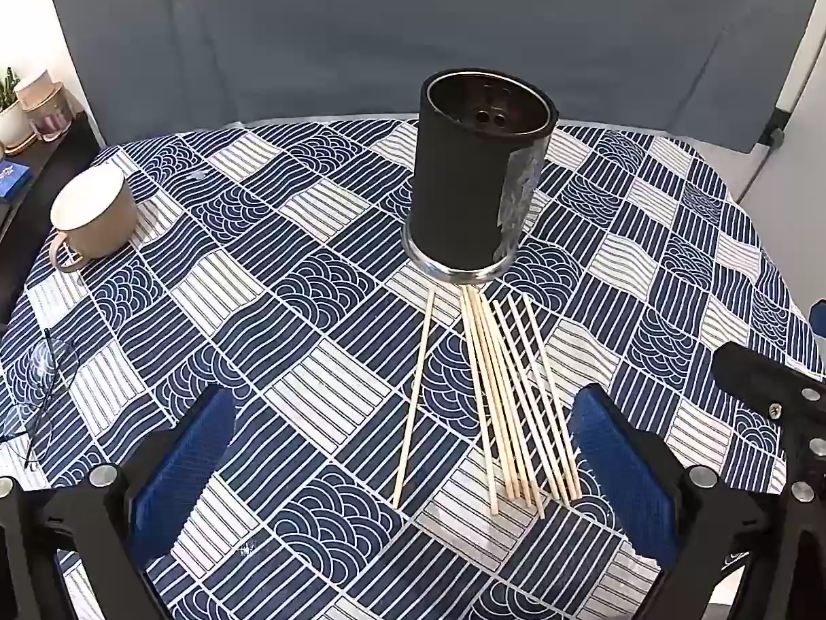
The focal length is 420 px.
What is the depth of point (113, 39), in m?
0.389
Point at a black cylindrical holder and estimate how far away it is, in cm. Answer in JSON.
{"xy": [457, 224], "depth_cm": 33.8}
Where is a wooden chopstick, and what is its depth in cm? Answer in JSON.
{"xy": [415, 387], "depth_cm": 32.0}
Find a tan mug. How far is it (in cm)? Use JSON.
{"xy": [94, 212], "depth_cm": 33.7}
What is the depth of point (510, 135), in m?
0.268
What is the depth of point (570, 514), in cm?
25.9
